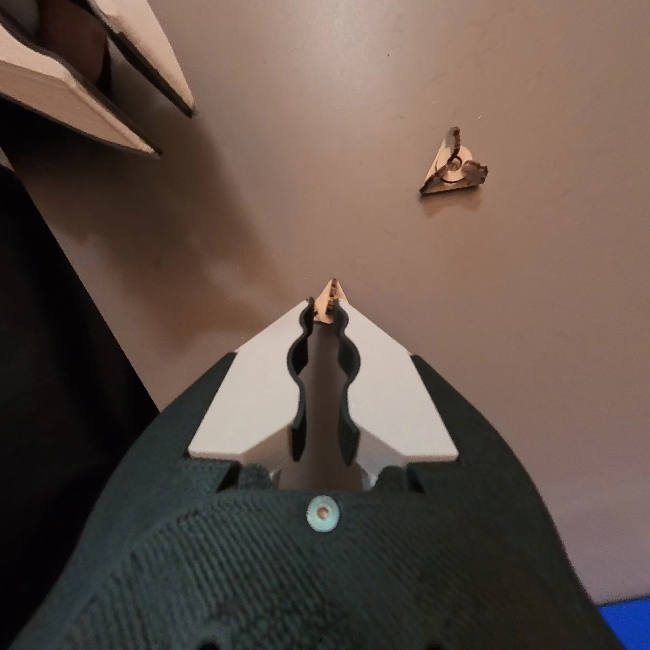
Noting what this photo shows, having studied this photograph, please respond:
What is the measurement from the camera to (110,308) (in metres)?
0.201

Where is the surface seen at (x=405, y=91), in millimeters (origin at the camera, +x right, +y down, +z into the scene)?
(44, -127, 148)

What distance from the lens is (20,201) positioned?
20.3 cm

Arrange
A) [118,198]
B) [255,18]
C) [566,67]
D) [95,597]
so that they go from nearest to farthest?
[95,597] → [566,67] → [255,18] → [118,198]

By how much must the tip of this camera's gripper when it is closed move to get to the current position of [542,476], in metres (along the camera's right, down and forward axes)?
(0.131, 0.106, 0.012)

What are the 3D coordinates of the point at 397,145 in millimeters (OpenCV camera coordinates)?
(40, -101, 153)

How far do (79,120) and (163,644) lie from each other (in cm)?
13.0

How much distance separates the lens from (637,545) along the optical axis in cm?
16.1

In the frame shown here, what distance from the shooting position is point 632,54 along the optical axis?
0.425 ft

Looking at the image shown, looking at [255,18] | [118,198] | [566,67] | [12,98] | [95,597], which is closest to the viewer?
[95,597]

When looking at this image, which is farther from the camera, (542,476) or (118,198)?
(118,198)

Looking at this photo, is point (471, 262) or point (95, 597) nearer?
point (95, 597)

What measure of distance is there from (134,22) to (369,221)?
119 mm

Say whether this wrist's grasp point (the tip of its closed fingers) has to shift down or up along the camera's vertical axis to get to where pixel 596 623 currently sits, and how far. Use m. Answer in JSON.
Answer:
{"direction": "down", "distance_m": 0.060}

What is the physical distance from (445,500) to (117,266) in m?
0.234

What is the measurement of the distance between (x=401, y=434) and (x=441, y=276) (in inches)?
4.61

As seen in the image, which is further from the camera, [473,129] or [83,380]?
[83,380]

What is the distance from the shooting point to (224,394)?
78 millimetres

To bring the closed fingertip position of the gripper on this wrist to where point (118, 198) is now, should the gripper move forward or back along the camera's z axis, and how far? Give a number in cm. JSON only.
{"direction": "forward", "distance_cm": 3.4}

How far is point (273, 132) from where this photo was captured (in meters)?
0.163

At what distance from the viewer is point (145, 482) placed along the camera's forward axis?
0.058 m

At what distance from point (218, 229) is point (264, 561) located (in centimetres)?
17.8

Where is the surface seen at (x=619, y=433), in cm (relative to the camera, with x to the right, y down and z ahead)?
(16.7, 6.1, 15.4)

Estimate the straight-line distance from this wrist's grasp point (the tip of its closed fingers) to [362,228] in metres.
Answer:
0.050

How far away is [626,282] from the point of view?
0.143 m

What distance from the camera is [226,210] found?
175 millimetres

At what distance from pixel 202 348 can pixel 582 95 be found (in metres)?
0.257
